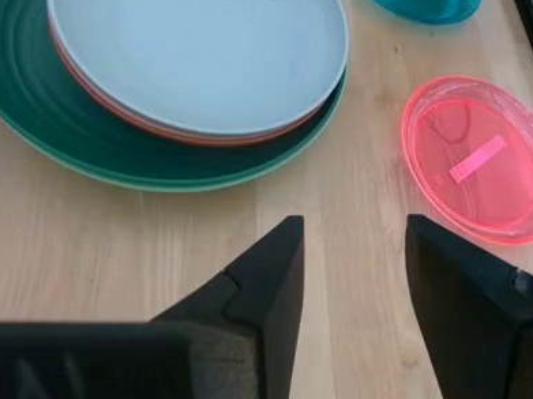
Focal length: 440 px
For the dark green plate at (27, 86) versus the hot pink plate at (481, 154) in the camera frame, the vertical direction is up.
The correct sideways move for the gripper to line up with the hot pink plate at (481, 154) is to the right.
The dark green plate at (27, 86) sits, compared with the hot pink plate at (481, 154), to the left in the photo.
